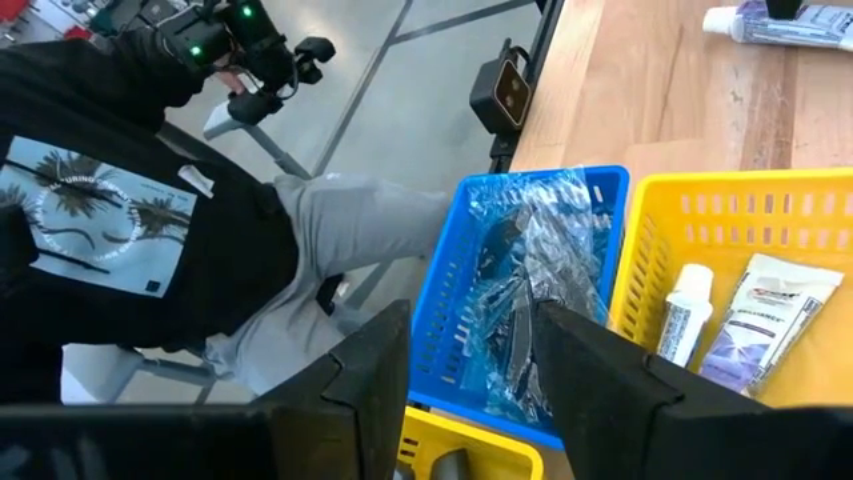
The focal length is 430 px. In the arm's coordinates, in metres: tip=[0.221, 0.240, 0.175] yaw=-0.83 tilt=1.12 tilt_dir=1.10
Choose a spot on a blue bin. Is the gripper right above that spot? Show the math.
Blue bin: pixel (459, 288)
Where the gripper would land: (641, 441)
Error right in the image ~ -0.080 m
Error up in the image ~ 0.100 m
Image right, in the arm's axes = (cos(yaw), sin(yaw)) = (cos(-0.83), sin(-0.83)) = (0.675, -0.738)
Image up, in the arm's axes = (-sin(yaw), cos(yaw)) = (0.738, 0.675)
Move = error right * image right + error up * image up = -0.080 * (0.675, -0.738) + 0.100 * (0.738, 0.675) = (0.020, 0.127) m
Goal = tip + move = (0.221, 0.240) + (0.020, 0.127) = (0.241, 0.367) m
Distance to move = sqrt(0.020**2 + 0.127**2) = 0.129 m
Lined up (within 0.02 m)? 0.129 >= 0.02, so no
